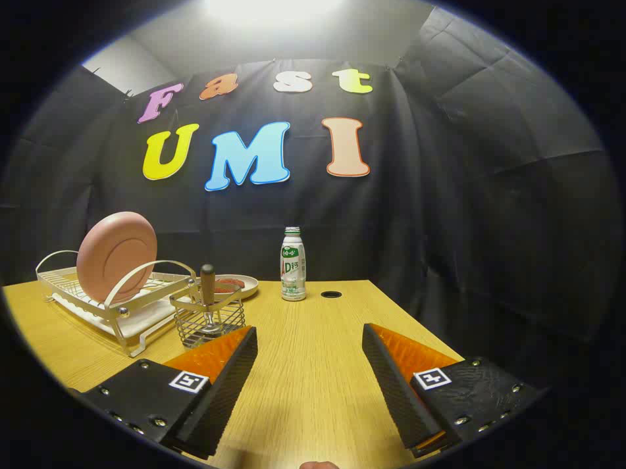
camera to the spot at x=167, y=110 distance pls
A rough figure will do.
It's roughly 0.73 m from the lens.
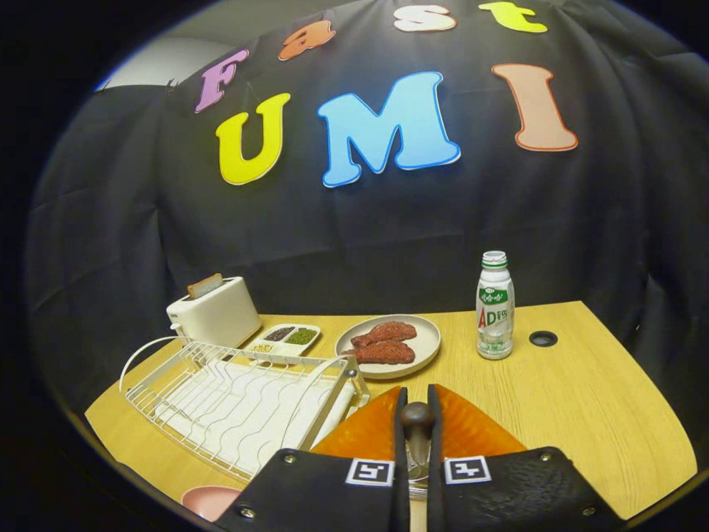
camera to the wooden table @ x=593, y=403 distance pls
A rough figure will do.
It's roughly 0.20 m from the lens.
